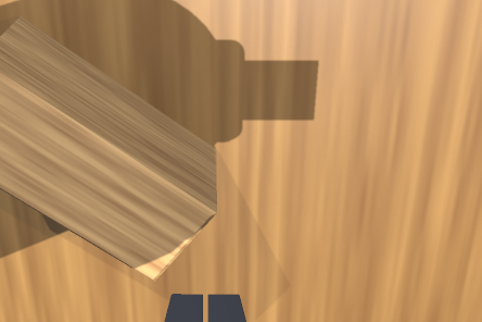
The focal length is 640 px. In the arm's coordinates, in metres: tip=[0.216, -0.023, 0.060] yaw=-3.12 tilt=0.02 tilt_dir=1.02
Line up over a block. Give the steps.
Block: at (80, 150)
Spot straight below the gripper: (209, 65)
Gap right in the picture ~ -0.034 m
Gap up in the picture ~ -0.009 m
Picture right, in the arm's axes = (cos(yaw), sin(yaw)) = (cos(-3.12), sin(-3.12)) = (-1.000, -0.022)
Picture up, in the arm's axes = (-sin(yaw), cos(yaw)) = (0.022, -1.000)
Move = gap right * picture right + gap up * picture up = -0.034 * (-1.000, -0.022) + (-0.009) * (0.022, -1.000) = (0.034, 0.010) m
Goal = tip + move = (0.216, -0.023) + (0.034, 0.010) = (0.250, -0.013) m
Distance to move = sqrt(0.034**2 + 0.010**2) = 0.035 m
Lined up already (within 0.02 m)? 0.035 >= 0.02, so no
